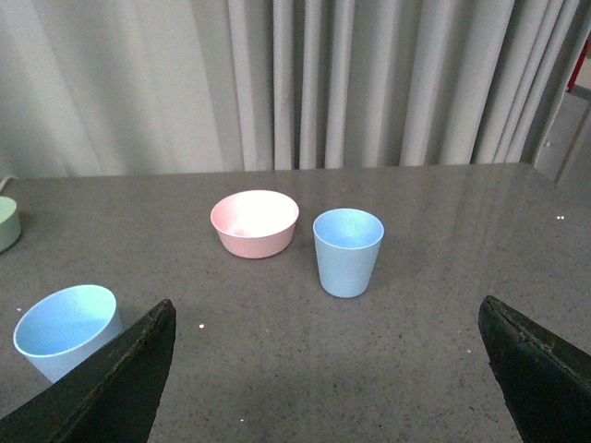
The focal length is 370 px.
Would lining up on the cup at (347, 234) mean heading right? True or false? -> true
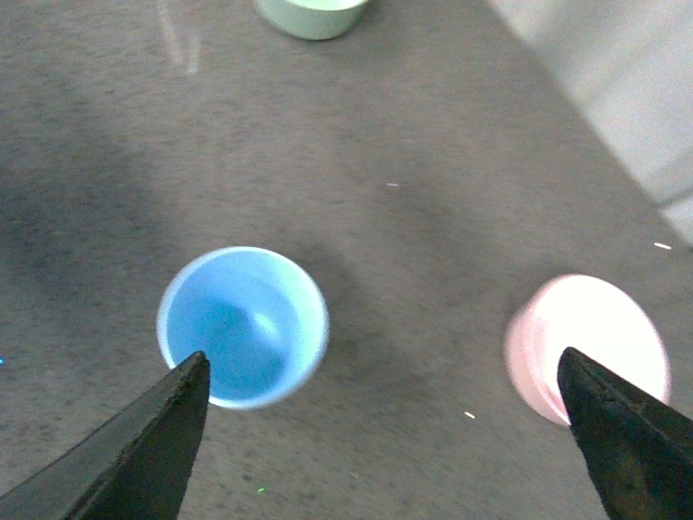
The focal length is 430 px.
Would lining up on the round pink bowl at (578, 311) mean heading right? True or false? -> true
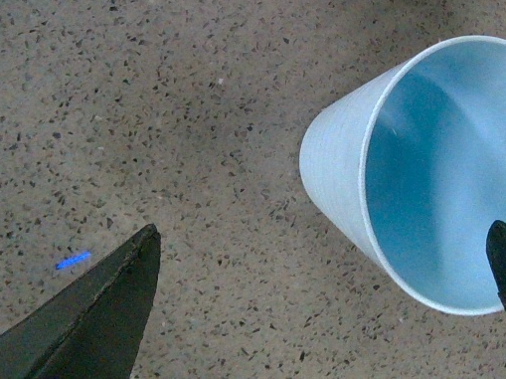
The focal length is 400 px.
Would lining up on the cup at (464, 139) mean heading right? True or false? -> true
